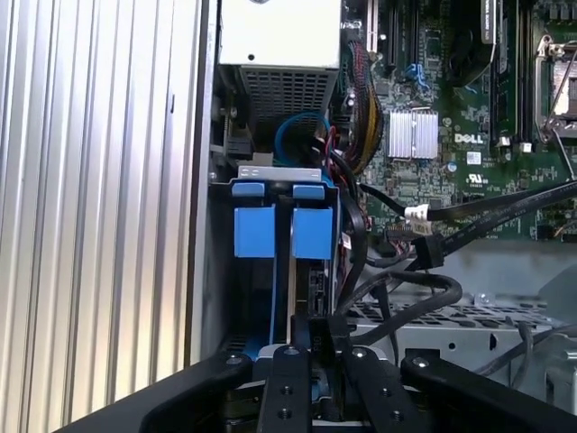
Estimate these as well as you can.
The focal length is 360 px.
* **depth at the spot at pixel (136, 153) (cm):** 34.5
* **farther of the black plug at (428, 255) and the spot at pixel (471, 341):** spot at pixel (471, 341)
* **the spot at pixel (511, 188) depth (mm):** 326
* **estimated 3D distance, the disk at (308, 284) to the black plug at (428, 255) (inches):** 2.6
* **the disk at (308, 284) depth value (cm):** 19.2
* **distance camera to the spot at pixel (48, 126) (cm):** 34.3
